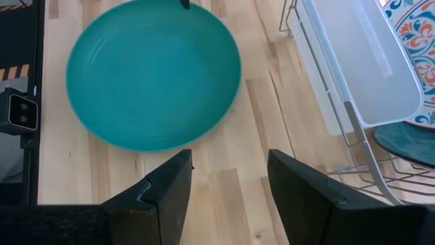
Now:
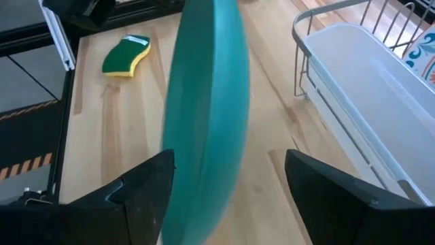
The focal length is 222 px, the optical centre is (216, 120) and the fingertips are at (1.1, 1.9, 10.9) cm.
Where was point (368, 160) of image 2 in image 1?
[327, 87]
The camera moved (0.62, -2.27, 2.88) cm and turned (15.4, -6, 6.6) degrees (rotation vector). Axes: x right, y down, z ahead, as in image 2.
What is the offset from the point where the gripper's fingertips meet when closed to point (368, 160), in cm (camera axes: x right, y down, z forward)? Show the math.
Same point in image 1: (327, 87)
Lens distortion: small
Without the rotation = (327, 87) rotated by (-15.4, 6, -6.6) degrees = (355, 132)
Shift in y = 132 − 160 = -28 px
Pixels from centre = 132 − 120 = 12 px
Depth = (focal length × move down − pixels from centre × move ahead) / shift = (222 × (-2.27) − 12 × 2.88) / (-28) = (-503.94 − 34.56) / (-28) = -538.5 / (-28) = 19.2 cm
Right of the camera ≈ 13.3 cm
Down from the camera ≈ 3.5 cm
Offset = (right, down, depth) − fingertips = (13.3, 3.5, 19.2) − (1.1, 1.9, 10.9) = (12.2, 1.6, 8.3) cm
Between the fingers? no
